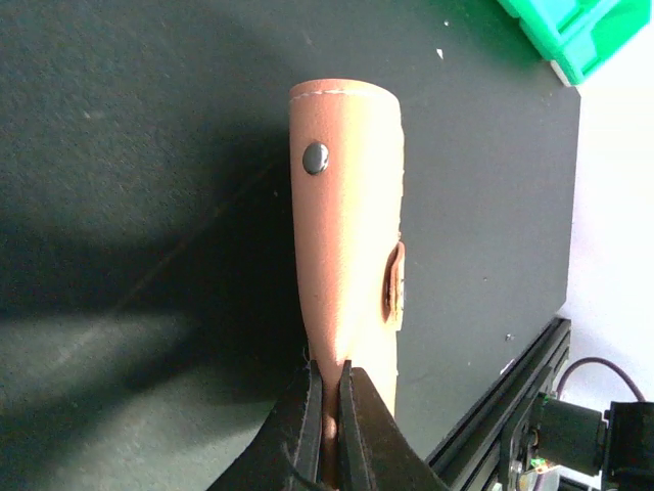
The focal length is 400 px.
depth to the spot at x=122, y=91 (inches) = 3.3
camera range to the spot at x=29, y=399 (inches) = 3.0
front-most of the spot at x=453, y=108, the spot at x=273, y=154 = spot at x=273, y=154
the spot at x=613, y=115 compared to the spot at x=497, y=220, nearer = spot at x=497, y=220
